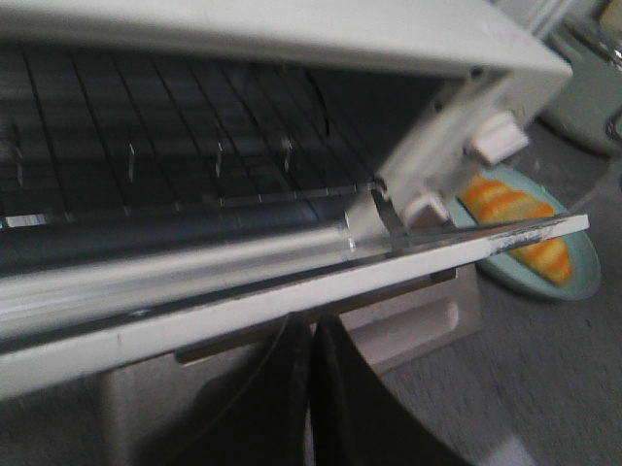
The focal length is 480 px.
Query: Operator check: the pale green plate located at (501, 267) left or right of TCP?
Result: Right.
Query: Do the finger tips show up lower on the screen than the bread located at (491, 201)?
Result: Yes.
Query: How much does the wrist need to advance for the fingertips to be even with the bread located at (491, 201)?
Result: About 385 mm.
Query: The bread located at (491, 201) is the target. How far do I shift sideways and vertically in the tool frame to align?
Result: Right: 197 mm and down: 95 mm.
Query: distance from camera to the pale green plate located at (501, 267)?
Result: About 442 mm.
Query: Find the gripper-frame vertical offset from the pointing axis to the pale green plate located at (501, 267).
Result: Down: 129 mm.
